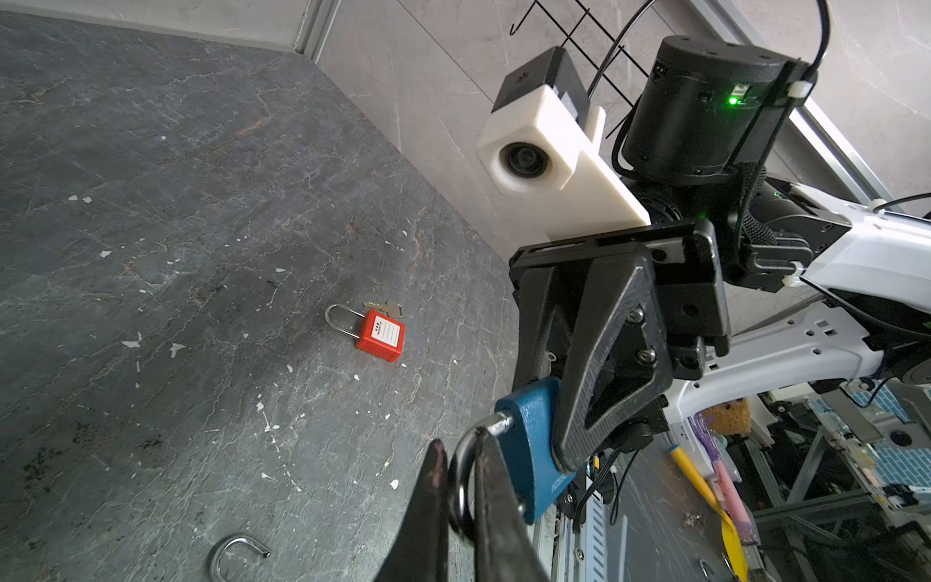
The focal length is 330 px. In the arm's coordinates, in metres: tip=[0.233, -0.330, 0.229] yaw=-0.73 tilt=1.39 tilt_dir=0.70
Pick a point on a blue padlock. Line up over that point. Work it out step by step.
Blue padlock: at (528, 453)
Spot straight below the gripper: (462, 464)
Offset right in the picture ≈ 0.025 m
Offset up in the picture ≈ 0.008 m
Picture right, in the arm's axes = (cos(yaw), sin(yaw)) = (cos(-0.73), sin(-0.73)) = (0.745, -0.667)
Picture up, in the arm's axes = (-sin(yaw), cos(yaw)) = (0.667, 0.745)
Move = offset right × picture right + offset up × picture up = 0.025 × (0.745, -0.667) + 0.008 × (0.667, 0.745) = (0.024, -0.011) m
Target = tip + move = (0.233, -0.330) + (0.024, -0.011) = (0.257, -0.341) m
Distance to move = √(0.024² + (-0.011)²) = 0.026 m
Already lined up (within 0.02 m)? 0.026 ≥ 0.02, so no
